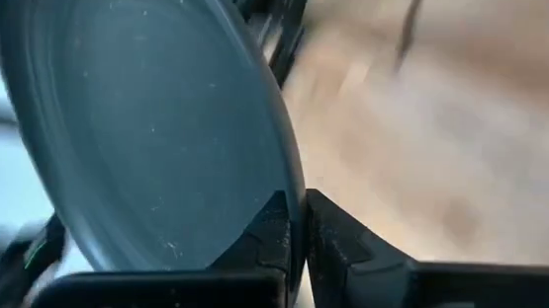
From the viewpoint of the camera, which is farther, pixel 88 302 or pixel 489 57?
pixel 489 57

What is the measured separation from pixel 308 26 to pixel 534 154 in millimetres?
466

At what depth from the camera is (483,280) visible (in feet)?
0.12

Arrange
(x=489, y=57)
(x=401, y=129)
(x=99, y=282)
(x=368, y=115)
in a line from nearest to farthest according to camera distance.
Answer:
(x=99, y=282), (x=489, y=57), (x=401, y=129), (x=368, y=115)

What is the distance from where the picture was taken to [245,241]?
6.9 centimetres

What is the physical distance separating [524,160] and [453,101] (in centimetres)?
9.0

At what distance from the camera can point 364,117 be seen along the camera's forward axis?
1.430 feet

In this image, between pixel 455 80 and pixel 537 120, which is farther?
pixel 455 80

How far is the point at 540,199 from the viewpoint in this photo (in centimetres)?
24.8

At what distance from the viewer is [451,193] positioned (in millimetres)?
309

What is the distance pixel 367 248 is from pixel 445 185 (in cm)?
29.1

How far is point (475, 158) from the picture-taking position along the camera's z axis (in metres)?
0.30

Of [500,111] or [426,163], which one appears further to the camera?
[426,163]

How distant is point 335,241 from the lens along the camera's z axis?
0.230 ft

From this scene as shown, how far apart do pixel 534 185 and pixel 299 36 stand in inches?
19.04

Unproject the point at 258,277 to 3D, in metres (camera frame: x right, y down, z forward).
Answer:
(-0.002, 0.014, 0.035)

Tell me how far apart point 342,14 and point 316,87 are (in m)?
0.12

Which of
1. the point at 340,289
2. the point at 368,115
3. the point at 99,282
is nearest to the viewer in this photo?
the point at 99,282

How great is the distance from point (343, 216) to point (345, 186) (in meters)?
0.37

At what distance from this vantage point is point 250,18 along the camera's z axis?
0.59 m

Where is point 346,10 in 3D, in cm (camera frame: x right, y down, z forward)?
(11.7, -23.4, 51.9)

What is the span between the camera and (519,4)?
0.943 ft

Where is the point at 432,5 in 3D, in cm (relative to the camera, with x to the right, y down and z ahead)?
(18.3, -17.2, 37.0)
